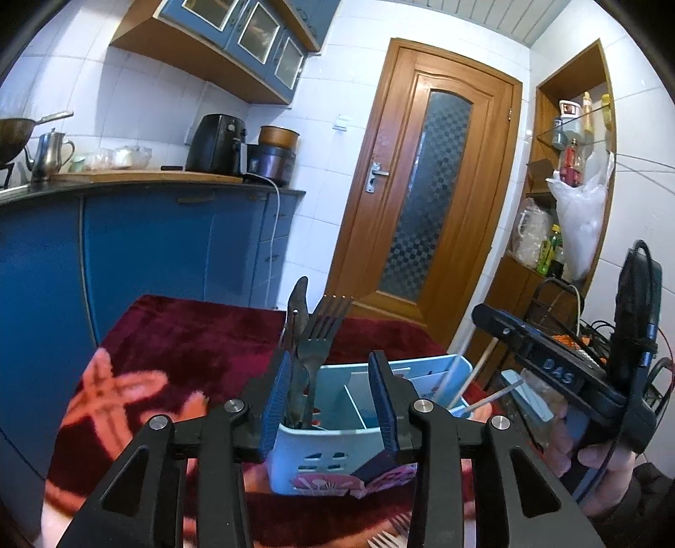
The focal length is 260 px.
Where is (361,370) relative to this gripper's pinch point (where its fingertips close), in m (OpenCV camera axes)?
(0.024, 0.032, 0.072)

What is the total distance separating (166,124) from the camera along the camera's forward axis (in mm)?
826

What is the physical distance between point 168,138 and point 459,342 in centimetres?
194.3

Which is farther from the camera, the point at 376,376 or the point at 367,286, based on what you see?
the point at 367,286

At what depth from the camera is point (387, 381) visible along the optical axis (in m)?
0.093

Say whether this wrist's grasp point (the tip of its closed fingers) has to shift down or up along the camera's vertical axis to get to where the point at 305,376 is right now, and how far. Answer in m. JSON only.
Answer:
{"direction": "down", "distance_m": 0.027}

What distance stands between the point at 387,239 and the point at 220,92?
1.277 m

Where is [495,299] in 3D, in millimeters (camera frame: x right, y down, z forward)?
(824, 58, 1130)

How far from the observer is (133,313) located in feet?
1.041

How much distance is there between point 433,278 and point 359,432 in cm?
141.2

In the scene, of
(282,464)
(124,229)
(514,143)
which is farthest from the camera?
(514,143)

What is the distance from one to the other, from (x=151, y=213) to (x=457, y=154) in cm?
144.0

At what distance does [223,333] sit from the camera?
358 millimetres

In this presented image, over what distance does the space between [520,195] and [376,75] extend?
1.065m

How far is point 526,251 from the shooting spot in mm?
980

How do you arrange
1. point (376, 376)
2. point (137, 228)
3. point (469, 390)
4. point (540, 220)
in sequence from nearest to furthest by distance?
point (376, 376) → point (469, 390) → point (137, 228) → point (540, 220)

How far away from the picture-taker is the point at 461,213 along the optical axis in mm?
1273

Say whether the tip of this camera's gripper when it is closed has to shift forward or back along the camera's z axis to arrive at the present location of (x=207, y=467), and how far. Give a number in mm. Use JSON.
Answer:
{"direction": "back", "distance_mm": 82}

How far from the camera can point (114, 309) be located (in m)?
0.466

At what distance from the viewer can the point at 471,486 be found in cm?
19.2

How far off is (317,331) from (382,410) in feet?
0.278

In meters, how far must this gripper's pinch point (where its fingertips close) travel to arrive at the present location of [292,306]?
0.047

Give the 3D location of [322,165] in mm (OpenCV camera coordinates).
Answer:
(-52, -702, 1371)

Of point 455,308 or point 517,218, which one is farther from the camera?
point 455,308

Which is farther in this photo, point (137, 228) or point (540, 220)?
point (540, 220)

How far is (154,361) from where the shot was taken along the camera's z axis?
0.843ft

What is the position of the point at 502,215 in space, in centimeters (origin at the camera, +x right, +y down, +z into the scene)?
(97.1, -41.4, 120.8)
